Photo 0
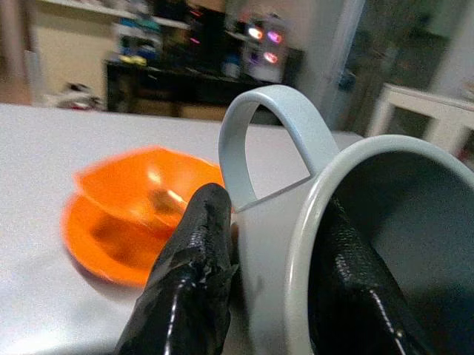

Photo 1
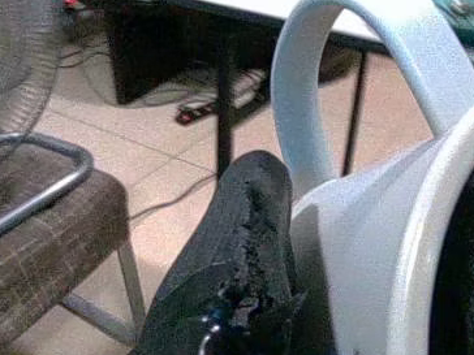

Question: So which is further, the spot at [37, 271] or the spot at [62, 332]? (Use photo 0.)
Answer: the spot at [37, 271]

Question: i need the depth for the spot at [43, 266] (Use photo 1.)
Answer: 803mm

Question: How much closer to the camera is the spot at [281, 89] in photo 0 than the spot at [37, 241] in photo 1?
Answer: 717mm

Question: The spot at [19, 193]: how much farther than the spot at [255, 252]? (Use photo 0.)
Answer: 311mm

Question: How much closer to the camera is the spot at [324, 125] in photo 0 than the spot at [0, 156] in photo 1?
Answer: 786mm

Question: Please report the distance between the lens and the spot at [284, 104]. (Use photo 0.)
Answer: 78mm

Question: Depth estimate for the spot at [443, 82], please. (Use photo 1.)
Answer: 74mm

